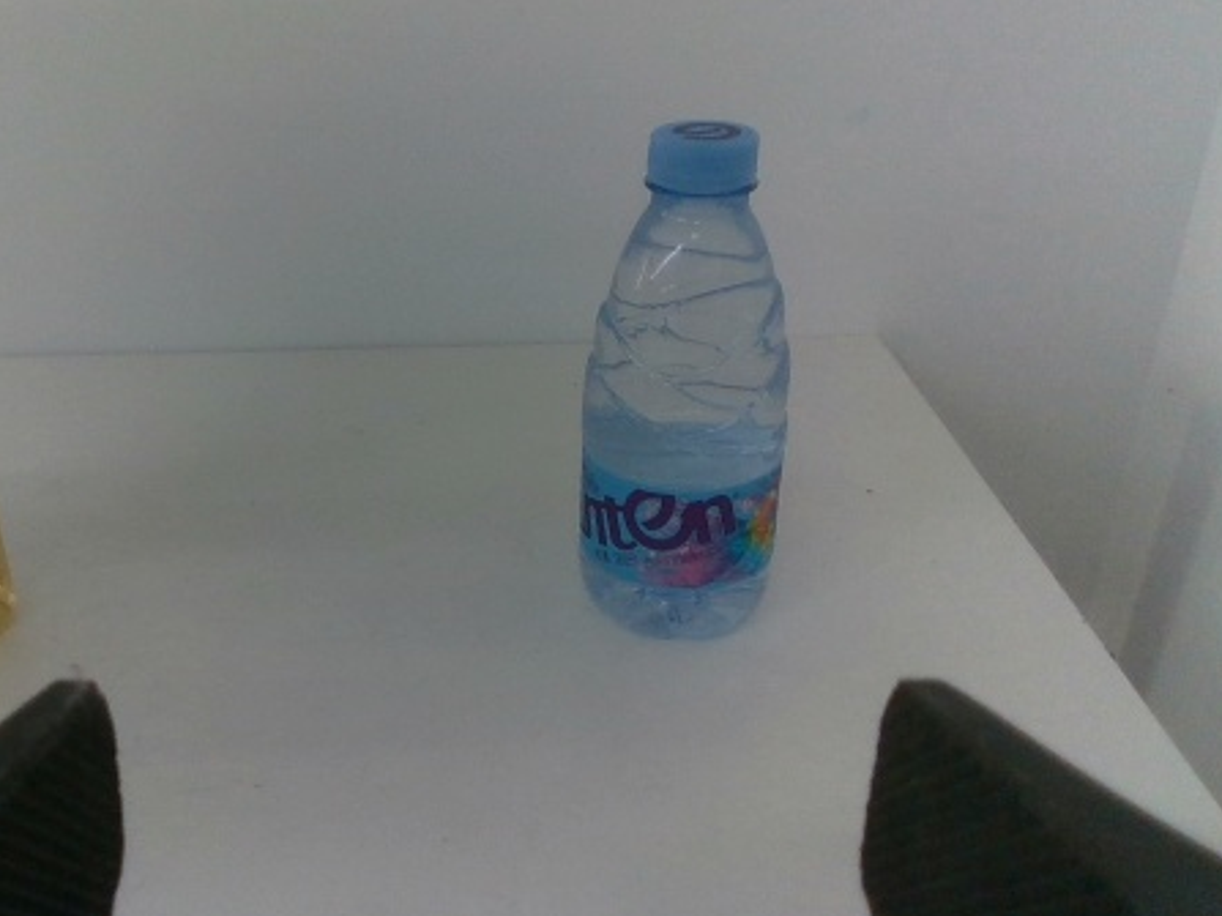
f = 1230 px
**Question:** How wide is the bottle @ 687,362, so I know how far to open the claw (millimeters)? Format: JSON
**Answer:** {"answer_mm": 60}

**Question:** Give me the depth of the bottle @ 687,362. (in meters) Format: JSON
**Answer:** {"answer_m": 0.365}

